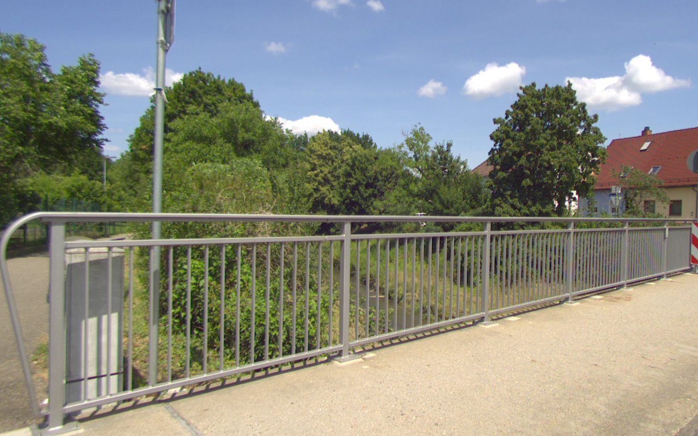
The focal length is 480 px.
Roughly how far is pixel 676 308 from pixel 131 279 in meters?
7.18

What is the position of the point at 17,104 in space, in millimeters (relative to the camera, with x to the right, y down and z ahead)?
(-9573, -3172, 14590)

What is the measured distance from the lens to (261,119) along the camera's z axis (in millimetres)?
34611

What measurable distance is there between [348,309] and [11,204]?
14554mm

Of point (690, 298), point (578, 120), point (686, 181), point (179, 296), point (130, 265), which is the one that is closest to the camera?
point (130, 265)

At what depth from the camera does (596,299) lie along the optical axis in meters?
7.32

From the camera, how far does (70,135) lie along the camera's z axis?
17.4 m

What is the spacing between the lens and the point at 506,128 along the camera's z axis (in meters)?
34.1

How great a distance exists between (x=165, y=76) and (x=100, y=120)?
1880cm

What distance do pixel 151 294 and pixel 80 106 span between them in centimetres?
1211

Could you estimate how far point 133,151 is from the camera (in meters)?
59.4

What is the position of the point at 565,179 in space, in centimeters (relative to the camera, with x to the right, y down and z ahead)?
(1524, -261, 3243)

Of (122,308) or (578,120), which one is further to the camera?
(578,120)

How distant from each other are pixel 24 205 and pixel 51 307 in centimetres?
1521

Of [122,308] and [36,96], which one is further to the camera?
[36,96]

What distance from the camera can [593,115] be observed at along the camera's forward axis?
3382cm

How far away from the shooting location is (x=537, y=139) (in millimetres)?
31463

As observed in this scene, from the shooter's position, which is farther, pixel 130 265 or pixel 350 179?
pixel 350 179

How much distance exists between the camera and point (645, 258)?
9.13 meters

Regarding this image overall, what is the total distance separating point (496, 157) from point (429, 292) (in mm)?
11672

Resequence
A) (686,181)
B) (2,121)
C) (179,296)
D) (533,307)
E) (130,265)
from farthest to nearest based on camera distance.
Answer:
(686,181) > (533,307) > (2,121) > (179,296) > (130,265)

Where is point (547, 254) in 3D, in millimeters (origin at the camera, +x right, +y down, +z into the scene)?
(2891, 510, 6711)

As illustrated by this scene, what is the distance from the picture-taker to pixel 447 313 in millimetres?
27532
